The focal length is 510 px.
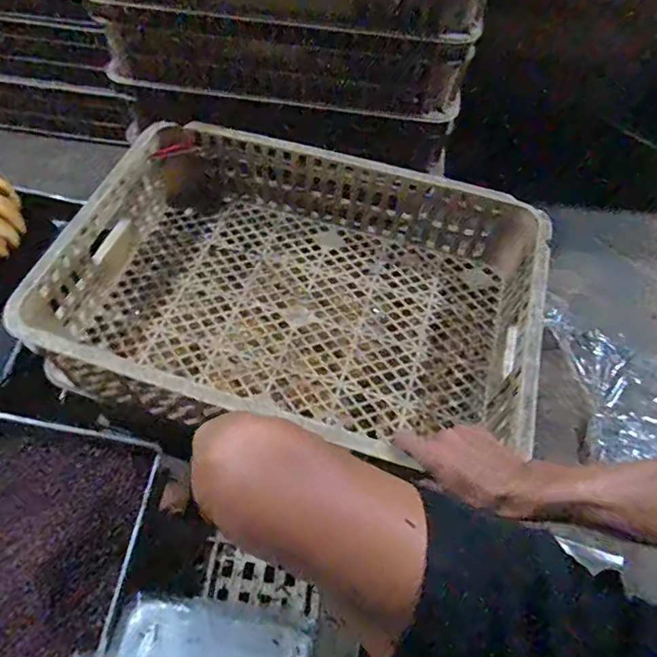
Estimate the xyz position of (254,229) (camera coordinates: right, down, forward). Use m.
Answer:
(-0.124, -0.167, 0.842)

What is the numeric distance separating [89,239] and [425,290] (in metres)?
0.490

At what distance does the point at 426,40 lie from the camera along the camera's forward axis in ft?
2.461

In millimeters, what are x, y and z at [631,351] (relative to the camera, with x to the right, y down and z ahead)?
(531, 38, 915)

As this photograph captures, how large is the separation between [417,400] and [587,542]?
0.295 meters

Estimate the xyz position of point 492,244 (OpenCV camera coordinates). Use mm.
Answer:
(250, -129, 783)

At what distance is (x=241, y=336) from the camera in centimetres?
73.5

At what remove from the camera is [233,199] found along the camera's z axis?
2.810 ft

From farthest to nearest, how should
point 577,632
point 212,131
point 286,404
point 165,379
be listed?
point 212,131 → point 286,404 → point 165,379 → point 577,632

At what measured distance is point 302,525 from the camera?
13.55 inches

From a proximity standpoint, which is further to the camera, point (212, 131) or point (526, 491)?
point (212, 131)

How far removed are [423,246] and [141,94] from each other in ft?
1.872

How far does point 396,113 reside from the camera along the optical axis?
0.866m

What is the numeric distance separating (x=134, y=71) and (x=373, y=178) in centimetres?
46.8

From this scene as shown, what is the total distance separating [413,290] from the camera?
2.581 ft

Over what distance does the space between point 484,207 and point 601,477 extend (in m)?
0.429

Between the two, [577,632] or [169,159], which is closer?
[577,632]

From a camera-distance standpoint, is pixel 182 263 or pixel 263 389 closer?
pixel 263 389

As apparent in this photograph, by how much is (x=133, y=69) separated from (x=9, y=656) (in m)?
0.841

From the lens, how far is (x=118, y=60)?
0.848m

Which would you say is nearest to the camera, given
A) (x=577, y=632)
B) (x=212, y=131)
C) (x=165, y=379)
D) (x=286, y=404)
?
(x=577, y=632)

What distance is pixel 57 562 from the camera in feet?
1.504

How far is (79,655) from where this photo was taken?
0.414 m
